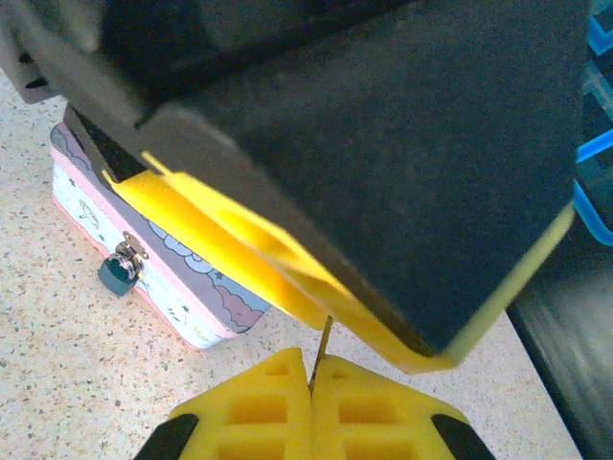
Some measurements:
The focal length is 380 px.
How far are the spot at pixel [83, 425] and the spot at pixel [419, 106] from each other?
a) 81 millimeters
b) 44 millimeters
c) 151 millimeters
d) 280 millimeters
d)
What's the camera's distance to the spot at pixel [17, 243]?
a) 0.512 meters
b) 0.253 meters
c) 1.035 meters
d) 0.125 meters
b)
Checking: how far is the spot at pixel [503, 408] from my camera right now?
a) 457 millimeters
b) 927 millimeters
a)
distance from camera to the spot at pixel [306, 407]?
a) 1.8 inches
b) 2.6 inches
b)
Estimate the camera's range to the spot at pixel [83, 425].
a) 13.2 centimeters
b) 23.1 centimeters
b)
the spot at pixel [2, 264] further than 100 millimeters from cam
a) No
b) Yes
b)
